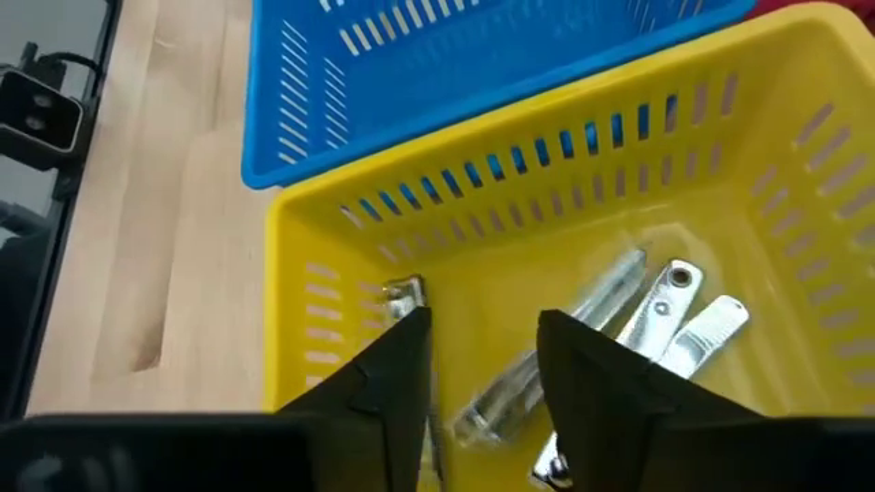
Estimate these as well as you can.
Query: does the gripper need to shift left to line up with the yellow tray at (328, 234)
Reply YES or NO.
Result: YES.
